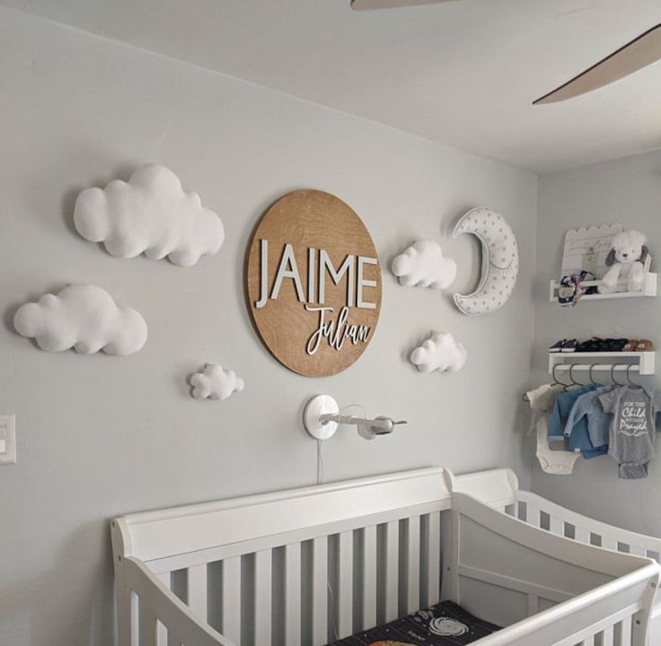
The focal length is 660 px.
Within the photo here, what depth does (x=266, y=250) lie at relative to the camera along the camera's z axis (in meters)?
2.02

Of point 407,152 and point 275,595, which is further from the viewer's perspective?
point 407,152

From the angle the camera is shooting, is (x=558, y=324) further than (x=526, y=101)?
Yes

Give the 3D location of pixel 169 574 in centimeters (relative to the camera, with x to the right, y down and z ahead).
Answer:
(-42, 66, 173)

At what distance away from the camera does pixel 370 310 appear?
2.30 m

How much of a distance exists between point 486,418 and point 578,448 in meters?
0.37

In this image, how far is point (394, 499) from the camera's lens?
7.43 feet

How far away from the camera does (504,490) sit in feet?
8.79

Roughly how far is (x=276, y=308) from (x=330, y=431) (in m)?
0.45

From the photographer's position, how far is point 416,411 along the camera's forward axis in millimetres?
2480

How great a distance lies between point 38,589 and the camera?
1.61m

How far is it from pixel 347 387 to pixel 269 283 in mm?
474

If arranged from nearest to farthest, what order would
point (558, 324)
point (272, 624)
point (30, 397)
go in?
point (30, 397), point (272, 624), point (558, 324)

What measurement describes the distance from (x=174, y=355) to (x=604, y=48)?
4.62 feet

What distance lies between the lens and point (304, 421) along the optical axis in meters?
2.13

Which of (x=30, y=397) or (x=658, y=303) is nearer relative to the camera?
(x=30, y=397)

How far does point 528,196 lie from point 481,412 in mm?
998

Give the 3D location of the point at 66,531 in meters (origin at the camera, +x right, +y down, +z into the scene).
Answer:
(-0.66, 0.52, 1.65)

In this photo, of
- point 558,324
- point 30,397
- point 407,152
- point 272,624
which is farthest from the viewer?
point 558,324

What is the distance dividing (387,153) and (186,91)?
2.64 feet

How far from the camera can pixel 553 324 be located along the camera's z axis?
292cm

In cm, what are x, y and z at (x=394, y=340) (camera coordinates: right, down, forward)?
(23, 6, 241)

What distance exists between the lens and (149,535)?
66.7 inches
